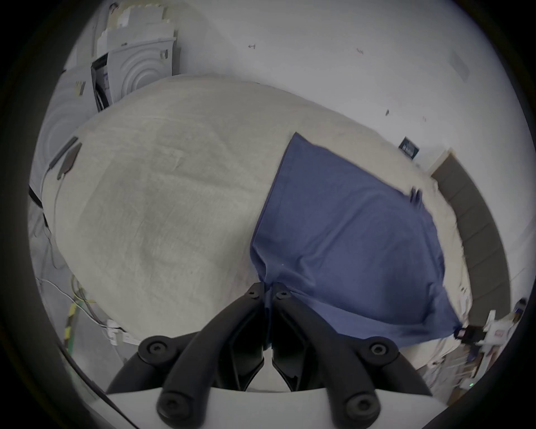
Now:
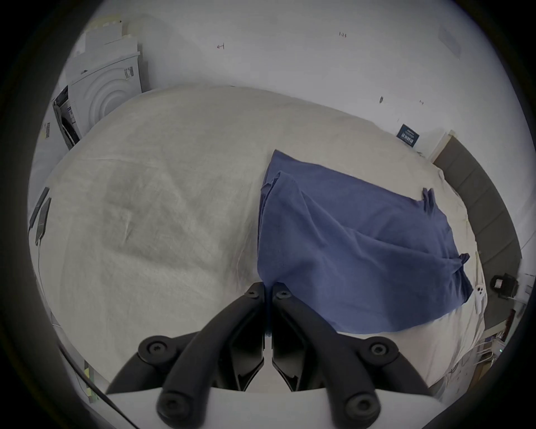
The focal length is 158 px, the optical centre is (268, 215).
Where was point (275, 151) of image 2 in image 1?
[296, 133]
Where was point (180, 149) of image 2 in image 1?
[222, 119]
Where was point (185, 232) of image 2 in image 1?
[229, 167]
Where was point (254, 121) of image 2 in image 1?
[279, 112]
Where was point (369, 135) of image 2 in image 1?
[372, 140]
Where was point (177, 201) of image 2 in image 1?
[223, 149]
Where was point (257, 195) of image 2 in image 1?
[281, 156]
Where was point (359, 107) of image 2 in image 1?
[367, 117]
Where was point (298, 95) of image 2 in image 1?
[314, 99]
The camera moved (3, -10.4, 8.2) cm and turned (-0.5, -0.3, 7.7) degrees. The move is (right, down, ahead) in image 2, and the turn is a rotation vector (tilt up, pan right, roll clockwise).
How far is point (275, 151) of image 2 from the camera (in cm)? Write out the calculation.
In image 1: (296, 133)
Lens distortion: too large to triangulate
Estimated depth ≈ 31.1 cm
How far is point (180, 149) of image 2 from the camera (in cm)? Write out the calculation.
In image 1: (222, 119)
Lens distortion: too large to triangulate
Estimated depth ≈ 28.6 cm
